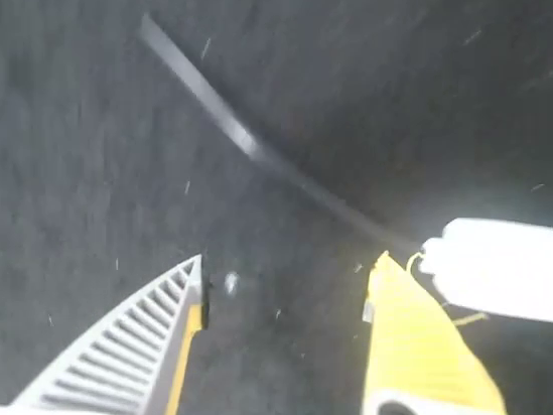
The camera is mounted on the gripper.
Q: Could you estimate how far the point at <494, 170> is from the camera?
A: The estimated depth of the point at <494, 170> from the camera is 0.167 metres.
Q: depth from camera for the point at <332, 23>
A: As far as I can tell, the point at <332, 23> is 0.155 metres from the camera.
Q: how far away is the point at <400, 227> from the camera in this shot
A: The distance from the camera to the point at <400, 227> is 0.171 metres.
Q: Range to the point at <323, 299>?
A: The distance from the camera to the point at <323, 299> is 0.177 metres.
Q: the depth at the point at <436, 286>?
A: From the viewpoint of this photo, the point at <436, 286> is 0.171 metres away.
